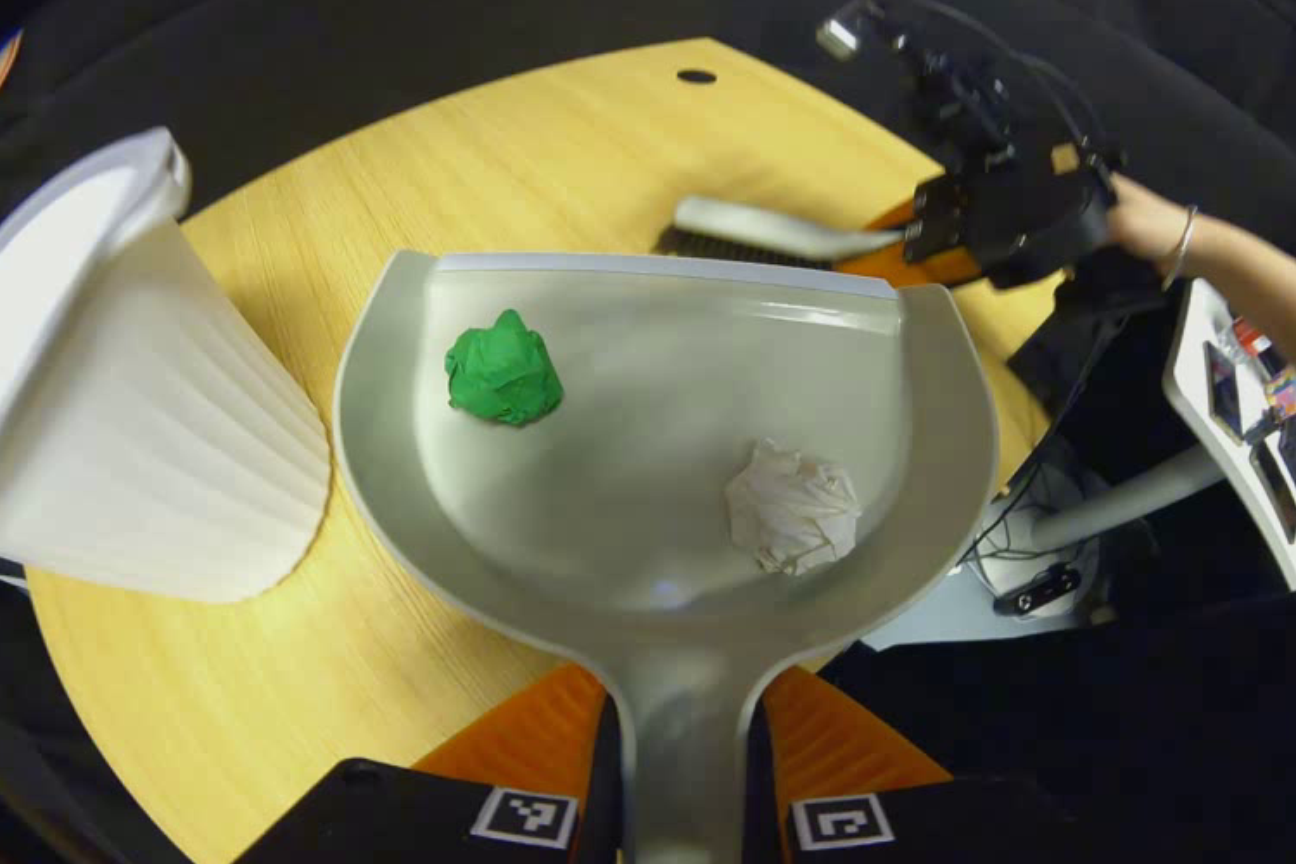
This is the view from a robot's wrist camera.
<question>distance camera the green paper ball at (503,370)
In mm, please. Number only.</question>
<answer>158</answer>
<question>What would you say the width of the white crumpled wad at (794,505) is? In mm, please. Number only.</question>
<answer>43</answer>
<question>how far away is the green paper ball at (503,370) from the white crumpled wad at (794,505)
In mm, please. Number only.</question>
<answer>98</answer>
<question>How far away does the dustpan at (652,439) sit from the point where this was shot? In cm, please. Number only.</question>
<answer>17.2</answer>
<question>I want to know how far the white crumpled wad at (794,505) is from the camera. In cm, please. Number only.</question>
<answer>16.0</answer>
